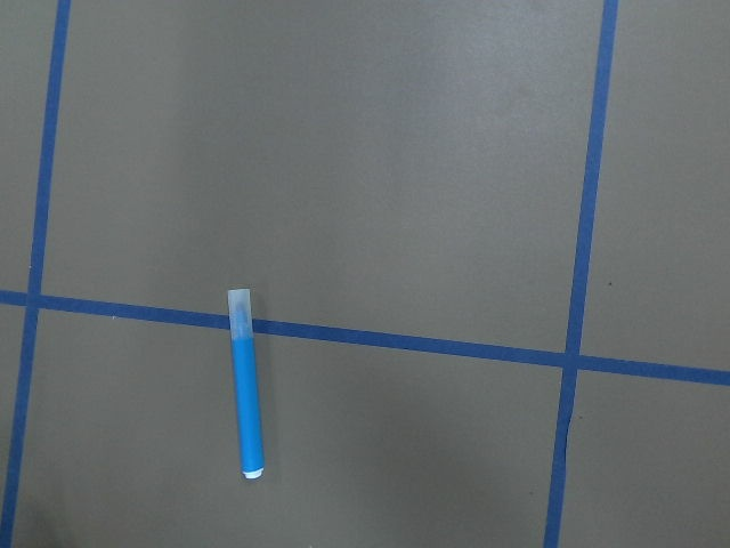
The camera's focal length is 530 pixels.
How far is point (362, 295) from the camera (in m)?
0.379
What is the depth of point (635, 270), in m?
0.369
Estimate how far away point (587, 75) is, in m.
0.373
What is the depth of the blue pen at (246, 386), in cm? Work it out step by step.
Physical size ≈ 13.3 cm
Edge pixels: (238, 289), (254, 478)
Apparent size = √((254 − 238)² + (478 − 289)²) = 190 px
Distance = focal length × physical size / apparent size = 530 × 13.3 / 190 = 37.1 cm
